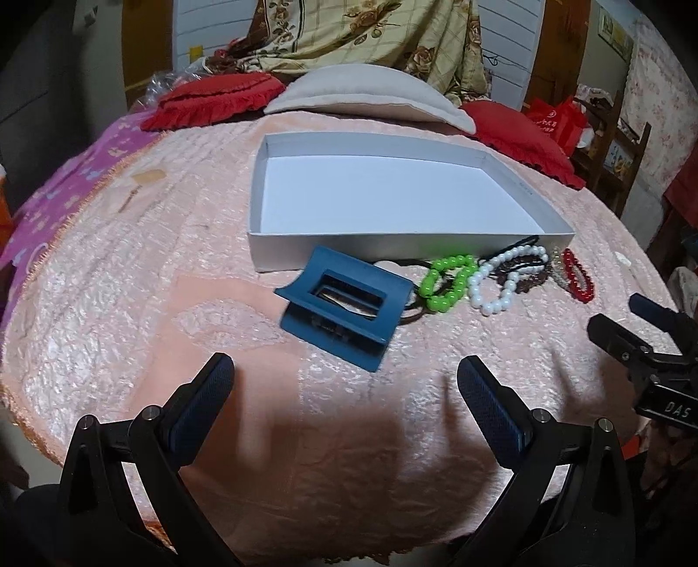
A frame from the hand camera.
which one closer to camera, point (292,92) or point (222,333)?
point (222,333)

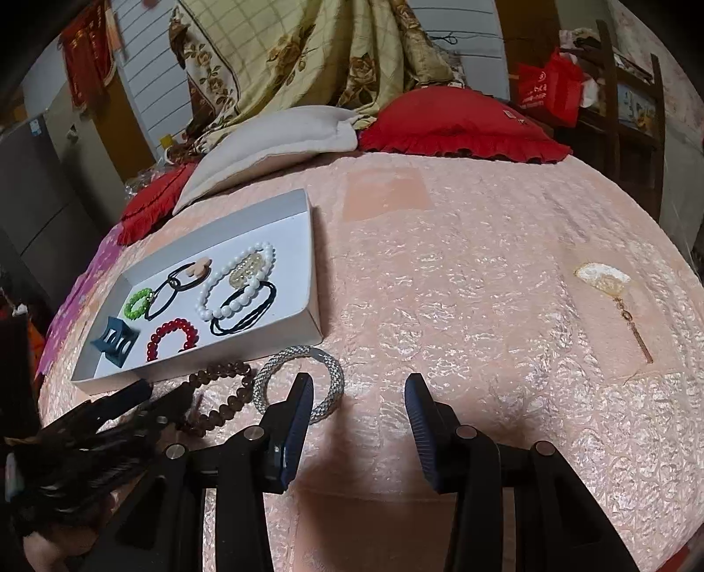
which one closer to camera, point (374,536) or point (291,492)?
point (374,536)

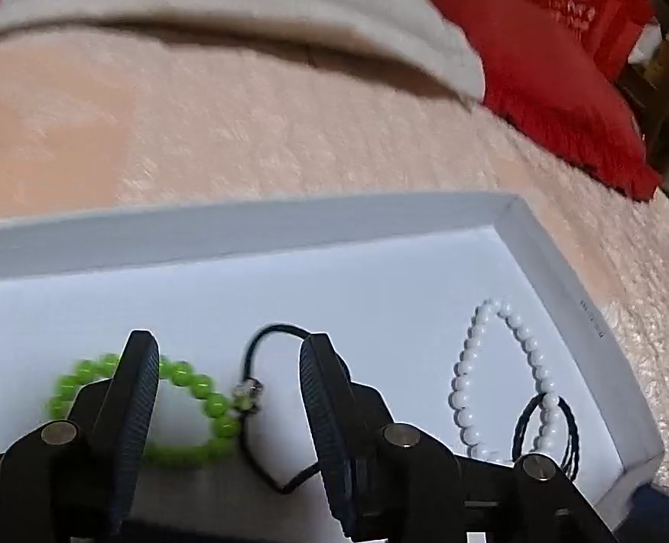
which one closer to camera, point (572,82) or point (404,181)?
point (404,181)

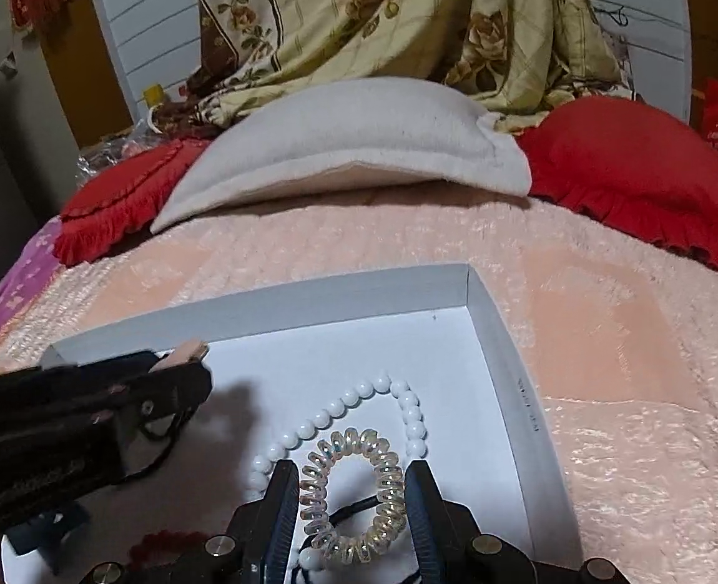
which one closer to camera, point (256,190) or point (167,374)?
point (167,374)

